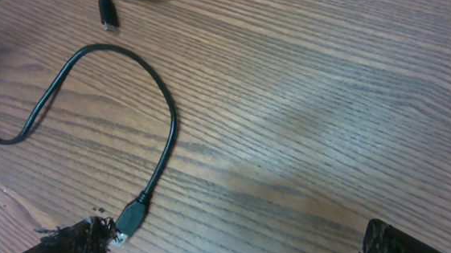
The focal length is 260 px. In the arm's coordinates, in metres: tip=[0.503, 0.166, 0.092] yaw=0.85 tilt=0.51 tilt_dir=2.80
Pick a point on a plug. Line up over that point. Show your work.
Plug: at (106, 5)
Going straight down, the gripper lands at: (266, 190)
Offset right in the picture ~ -0.137 m
Offset up in the picture ~ 0.153 m
Picture right, in the arm's axes = (cos(yaw), sin(yaw)) = (cos(0.85), sin(0.85)) = (0.660, 0.751)
Picture up, in the arm's axes = (-sin(yaw), cos(yaw)) = (-0.751, 0.660)
Move = offset right * picture right + offset up * picture up = -0.137 * (0.660, 0.751) + 0.153 * (-0.751, 0.660) = (-0.205, -0.002) m
Goal = tip + move = (0.503, 0.166) + (-0.205, -0.002) = (0.298, 0.164) m
Length of the move = sqrt((-0.205)**2 + (-0.002)**2) = 0.205 m
Lined up already (within 0.02 m)? 0.205 >= 0.02, so no
